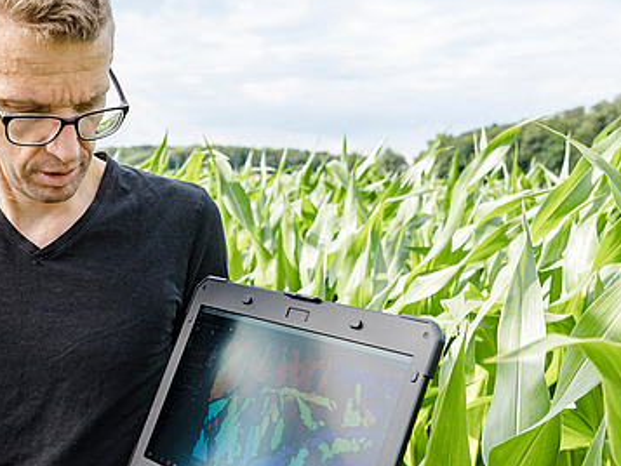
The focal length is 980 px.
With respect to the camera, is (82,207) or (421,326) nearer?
(421,326)

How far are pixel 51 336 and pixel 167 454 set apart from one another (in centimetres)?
26

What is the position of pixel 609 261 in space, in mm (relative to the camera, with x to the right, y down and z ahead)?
(424, 41, 1448)

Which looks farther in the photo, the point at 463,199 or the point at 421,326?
the point at 463,199

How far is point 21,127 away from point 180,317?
0.36m

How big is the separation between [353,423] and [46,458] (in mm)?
528

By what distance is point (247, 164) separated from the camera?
3687mm

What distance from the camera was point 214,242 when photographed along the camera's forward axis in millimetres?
1482

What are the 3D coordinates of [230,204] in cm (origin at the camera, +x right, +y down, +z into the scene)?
(-17, -6, 206)

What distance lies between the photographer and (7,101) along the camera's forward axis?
4.20ft

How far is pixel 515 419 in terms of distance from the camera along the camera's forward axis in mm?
977

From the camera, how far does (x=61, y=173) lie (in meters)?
1.31

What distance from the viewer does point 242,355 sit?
119 centimetres

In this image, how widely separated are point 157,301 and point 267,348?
0.94 ft

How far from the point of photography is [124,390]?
4.46ft

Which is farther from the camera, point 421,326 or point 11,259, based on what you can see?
point 11,259

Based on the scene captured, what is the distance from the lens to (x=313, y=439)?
3.43ft

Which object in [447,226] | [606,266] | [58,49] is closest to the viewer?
[58,49]

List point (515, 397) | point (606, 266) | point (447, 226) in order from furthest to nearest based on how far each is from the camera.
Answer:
point (447, 226) → point (606, 266) → point (515, 397)

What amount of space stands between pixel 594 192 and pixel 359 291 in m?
0.44

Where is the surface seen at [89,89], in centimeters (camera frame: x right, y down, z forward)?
(-30, -19, 130)

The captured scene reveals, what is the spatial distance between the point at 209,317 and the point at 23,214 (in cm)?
35

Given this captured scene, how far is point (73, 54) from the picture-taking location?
1.28m
